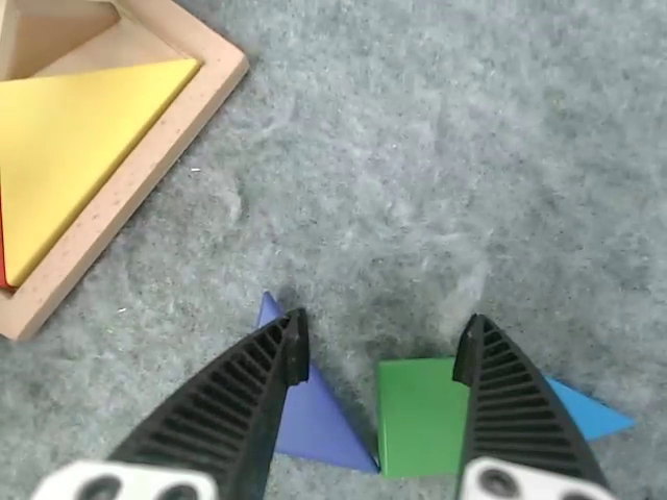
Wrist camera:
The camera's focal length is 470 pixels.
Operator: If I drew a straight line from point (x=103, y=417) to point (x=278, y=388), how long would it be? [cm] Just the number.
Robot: 9.2
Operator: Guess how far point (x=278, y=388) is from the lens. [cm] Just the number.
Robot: 11.1
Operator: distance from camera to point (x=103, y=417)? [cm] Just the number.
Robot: 16.8
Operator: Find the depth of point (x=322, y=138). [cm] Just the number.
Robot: 17.9
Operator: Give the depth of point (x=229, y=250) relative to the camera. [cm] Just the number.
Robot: 17.4
